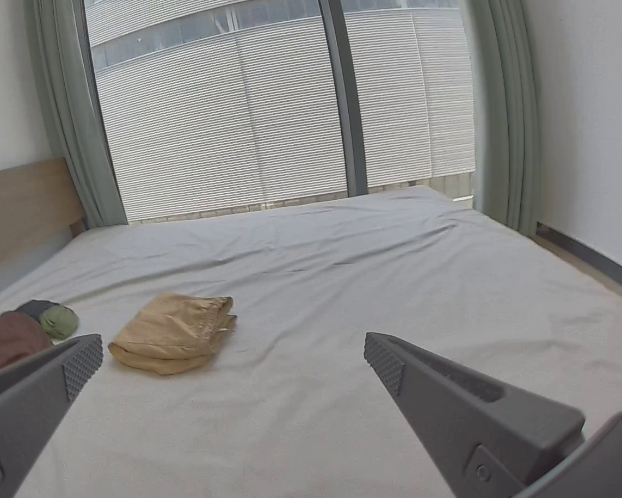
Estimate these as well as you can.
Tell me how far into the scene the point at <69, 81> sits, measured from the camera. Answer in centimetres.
Looks like 94.6 centimetres.
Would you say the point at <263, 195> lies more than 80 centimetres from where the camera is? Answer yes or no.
yes
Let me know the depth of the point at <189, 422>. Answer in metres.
0.411 metres from the camera.
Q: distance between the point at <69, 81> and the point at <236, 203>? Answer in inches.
Approximately 46.7 inches.
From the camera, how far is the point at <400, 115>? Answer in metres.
Depth: 1.401 metres.
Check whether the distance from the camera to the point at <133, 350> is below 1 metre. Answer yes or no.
yes
